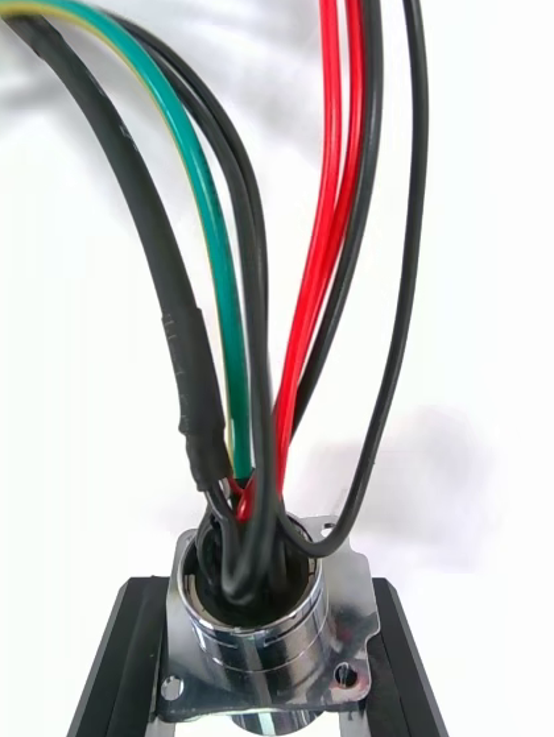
The straight-line distance between the spot at (487, 390) and the metal socket near (288, 659) is 0.060 meters.
Along the camera's viewing axis, the metal socket near (288, 659) is 0.088 meters out.
From the lens, the spot at (256, 520) is about 0.084 meters away.
The depth of the spot at (223, 23) is 0.094 meters.
The distance from the camera to the spot at (249, 7) comes out to 0.092 meters.
The estimated depth of the spot at (36, 566) from the camera is 0.159 meters.
The 3D distance between the spot at (223, 23) and the spot at (36, 566) comes to 0.156 meters.
From where the picture was taken, the spot at (509, 28) is about 0.080 meters away.
